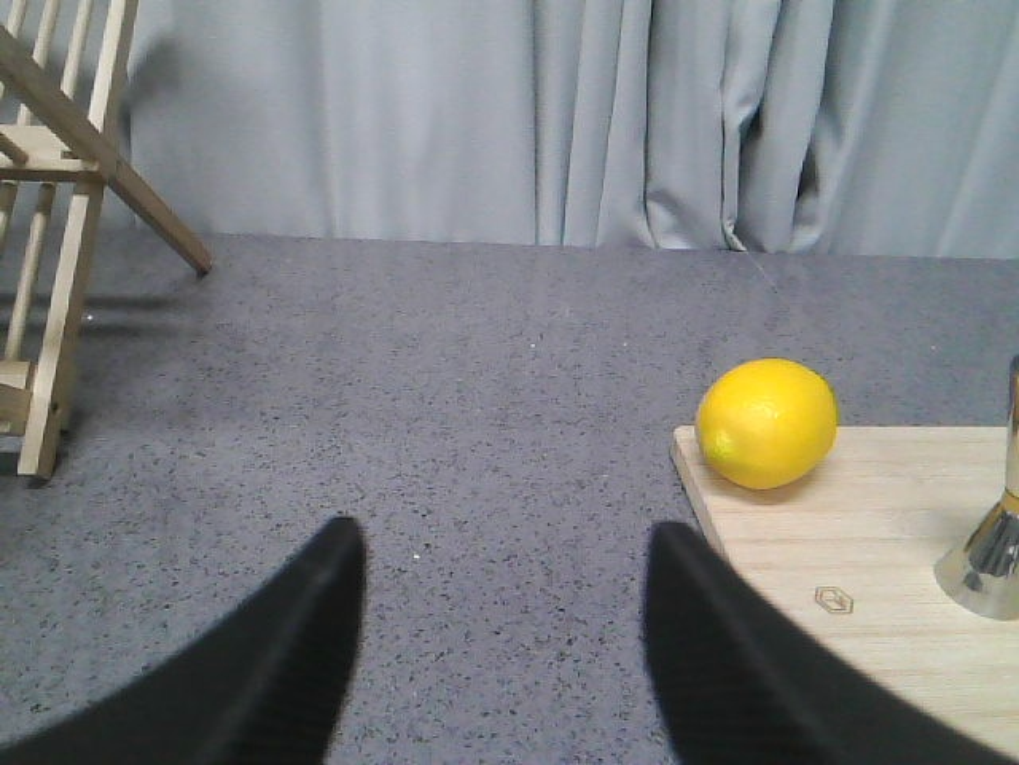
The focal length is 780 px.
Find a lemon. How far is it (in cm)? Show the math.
Pixel: (769, 413)
Opposite edges: (696, 423), (836, 423)
Size in the image = 836 - 696 = 140 px
Actual size: about 7.2 cm
Distance = focal length * actual size / size in the image = 780 * 7.2 / 140 = 40.1 cm
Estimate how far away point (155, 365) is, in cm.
53.8
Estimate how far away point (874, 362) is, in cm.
60.0
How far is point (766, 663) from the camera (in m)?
0.080
